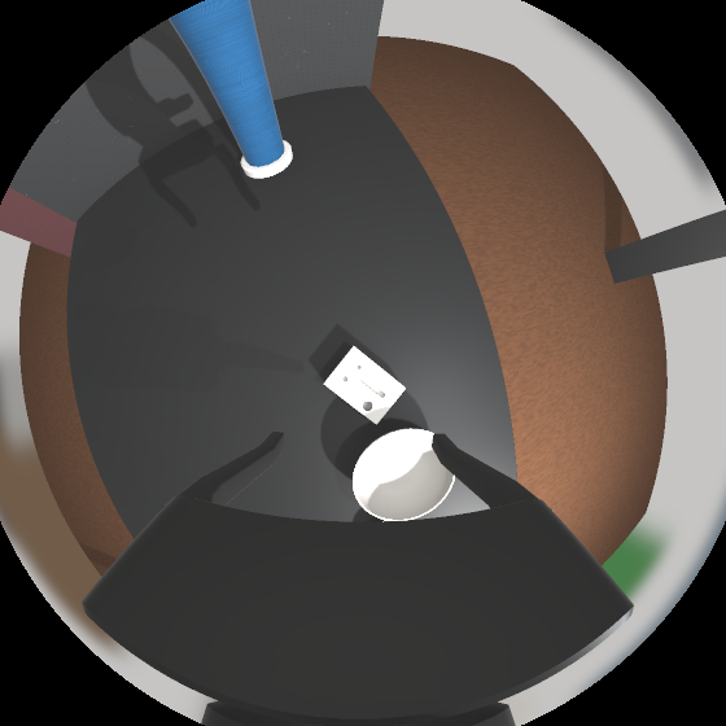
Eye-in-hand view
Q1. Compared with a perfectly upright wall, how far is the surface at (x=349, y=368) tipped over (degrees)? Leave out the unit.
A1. 89

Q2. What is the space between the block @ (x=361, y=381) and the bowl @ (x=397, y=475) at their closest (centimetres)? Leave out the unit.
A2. 1.6

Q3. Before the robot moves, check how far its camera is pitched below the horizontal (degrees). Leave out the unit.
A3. 85

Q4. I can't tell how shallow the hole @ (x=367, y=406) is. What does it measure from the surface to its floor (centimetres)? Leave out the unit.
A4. 1.2

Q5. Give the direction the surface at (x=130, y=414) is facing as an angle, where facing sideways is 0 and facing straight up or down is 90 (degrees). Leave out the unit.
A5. 90

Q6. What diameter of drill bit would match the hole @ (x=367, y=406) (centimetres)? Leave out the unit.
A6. 1.3

